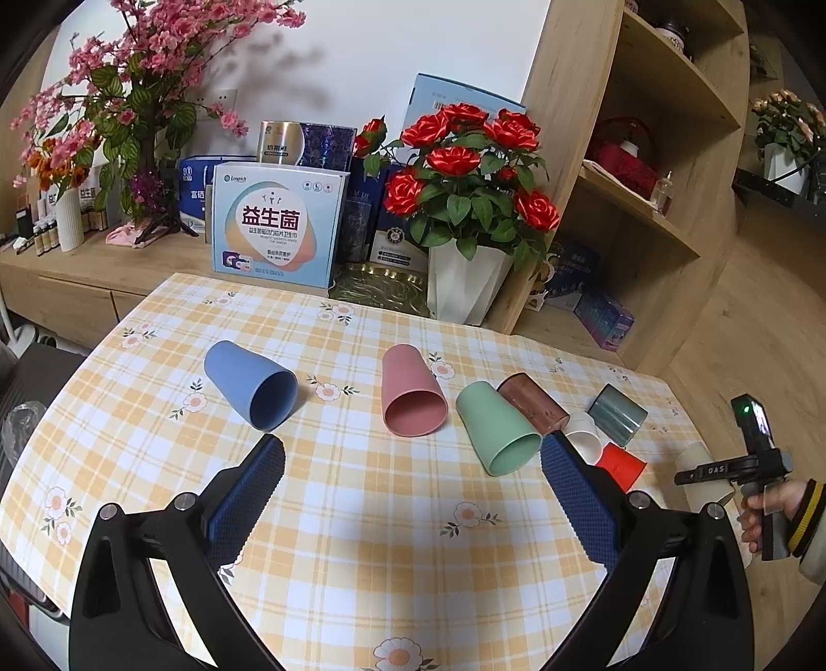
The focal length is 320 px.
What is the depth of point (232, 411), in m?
0.314
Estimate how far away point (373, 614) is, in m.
0.188
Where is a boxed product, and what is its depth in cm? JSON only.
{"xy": [276, 218], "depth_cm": 53.7}
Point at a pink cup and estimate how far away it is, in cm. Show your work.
Pixel: (414, 406)
Edge pixels: (409, 345), (417, 436)
Span in the image = √((417 − 409)² + (436 − 345)²) = 91 px
True span ≈ 11.4 cm
Distance from the camera = focal length × true span / span in the image = 320 × 11.4 / 91 = 40.1 cm
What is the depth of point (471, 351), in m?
0.537
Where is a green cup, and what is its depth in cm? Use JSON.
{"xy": [506, 441], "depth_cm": 30.2}
